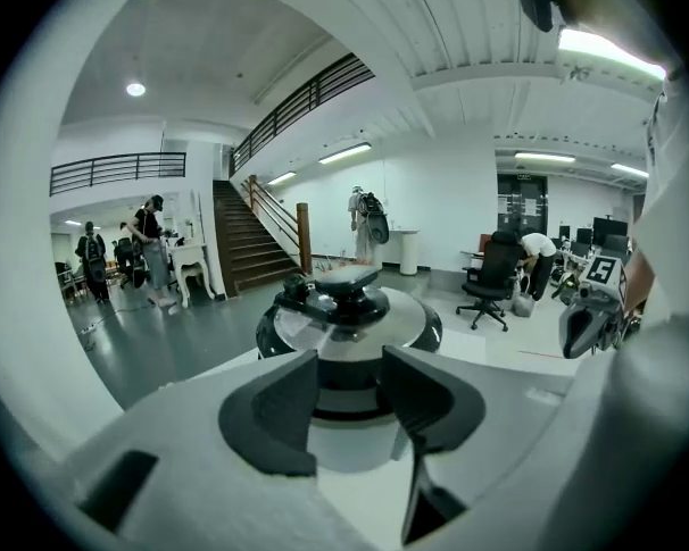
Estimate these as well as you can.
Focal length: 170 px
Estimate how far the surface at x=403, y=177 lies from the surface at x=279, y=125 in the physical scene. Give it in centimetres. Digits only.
293.3
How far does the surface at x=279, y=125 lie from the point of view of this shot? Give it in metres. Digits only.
2.869
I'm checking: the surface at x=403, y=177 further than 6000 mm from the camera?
No.
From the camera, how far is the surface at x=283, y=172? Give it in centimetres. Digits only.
429.0
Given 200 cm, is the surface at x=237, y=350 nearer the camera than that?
Yes.
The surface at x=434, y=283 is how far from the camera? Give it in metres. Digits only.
2.883
